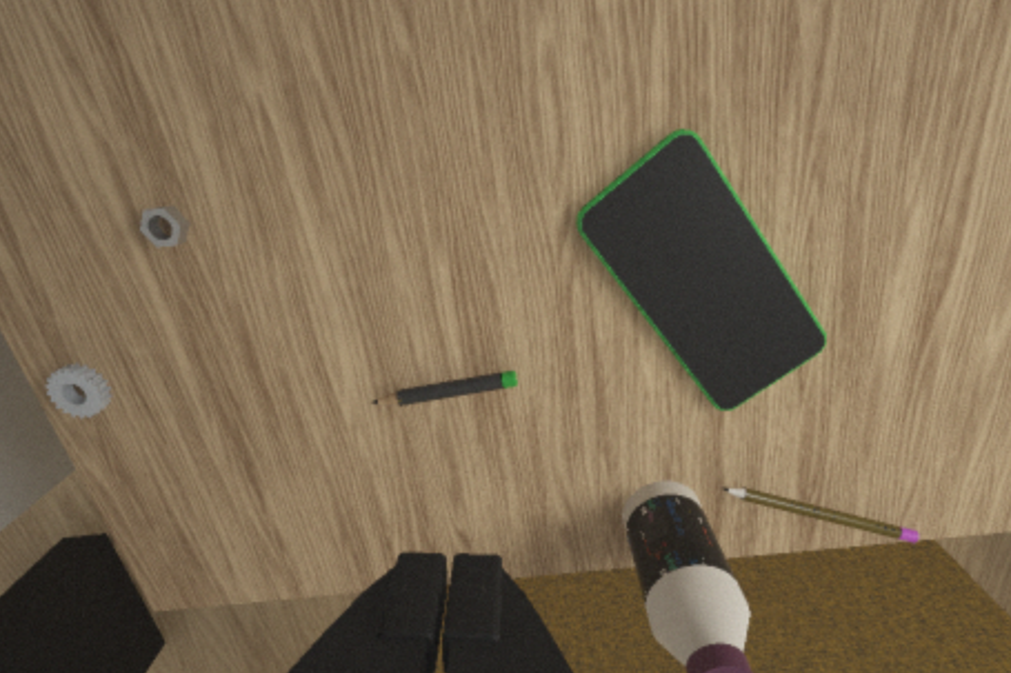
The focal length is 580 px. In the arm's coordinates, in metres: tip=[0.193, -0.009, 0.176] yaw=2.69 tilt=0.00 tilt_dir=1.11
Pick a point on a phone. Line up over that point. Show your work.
Phone: pixel (701, 272)
Where the gripper would land: (494, 265)
Error right in the picture ≈ 0.113 m
Error up in the picture ≈ 0.001 m
Picture right, in the arm's axes = (cos(yaw), sin(yaw)) = (cos(2.69), sin(2.69)) = (-0.900, 0.436)
Picture up, in the arm's axes = (-sin(yaw), cos(yaw)) = (-0.436, -0.900)
Move = error right × picture right + error up × picture up = 0.113 × (-0.900, 0.436) + 0.001 × (-0.436, -0.900) = (-0.102, 0.048) m
New position = tip + move = (0.193, -0.009) + (-0.102, 0.048) = (0.091, 0.039) m
Distance to move = √((-0.102)² + 0.048²) = 0.113 m
Lined up before the move (within 0.02 m)? 0.113 ≥ 0.02, so no
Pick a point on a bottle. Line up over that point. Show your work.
Bottle: pixel (689, 591)
Where the gripper would land: (494, 265)
Error right in the picture ≈ 0.106 m
Error up in the picture ≈ -0.145 m
Picture right, in the arm's axes = (cos(yaw), sin(yaw)) = (cos(2.69), sin(2.69)) = (-0.900, 0.436)
Picture up, in the arm's axes = (-sin(yaw), cos(yaw)) = (-0.436, -0.900)
Move = error right × picture right + error up × picture up = 0.106 × (-0.900, 0.436) + (-0.145) × (-0.436, -0.900) = (-0.032, 0.177) m
New position = tip + move = (0.193, -0.009) + (-0.032, 0.177) = (0.161, 0.168) m
Distance to move = √((-0.032)² + 0.177²) = 0.180 m
Lined up before the move (within 0.02 m)? 0.180 ≥ 0.02, so no
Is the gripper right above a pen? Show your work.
Pen: pixel (449, 389)
Where the gripper would land: (494, 265)
Error right in the picture ≈ -0.025 m
Error up in the picture ≈ -0.073 m
Picture right, in the arm's axes = (cos(yaw), sin(yaw)) = (cos(2.69), sin(2.69)) = (-0.900, 0.436)
Picture up, in the arm's axes = (-sin(yaw), cos(yaw)) = (-0.436, -0.900)
Move = error right × picture right + error up × picture up = -0.025 × (-0.900, 0.436) + (-0.073) × (-0.436, -0.900) = (0.054, 0.055) m
New position = tip + move = (0.193, -0.009) + (0.054, 0.055) = (0.247, 0.046) m
Distance to move = √(0.054² + 0.055²) = 0.077 m
Lined up (within 0.02 m)? 0.077 ≥ 0.02, so no
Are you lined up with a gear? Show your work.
Gear: pixel (85, 383)
Where the gripper would land: (494, 265)
Error right in the picture ≈ -0.244 m
Error up in the picture ≈ -0.075 m
Picture right, in the arm's axes = (cos(yaw), sin(yaw)) = (cos(2.69), sin(2.69)) = (-0.900, 0.436)
Picture up, in the arm's axes = (-sin(yaw), cos(yaw)) = (-0.436, -0.900)
Move = error right × picture right + error up × picture up = -0.244 × (-0.900, 0.436) + (-0.075) × (-0.436, -0.900) = (0.252, -0.039) m
New position = tip + move = (0.193, -0.009) + (0.252, -0.039) = (0.445, -0.048) m
Distance to move = √(0.252² + (-0.039)²) = 0.255 m
Lined up (within 0.02 m)? 0.255 ≥ 0.02, so no
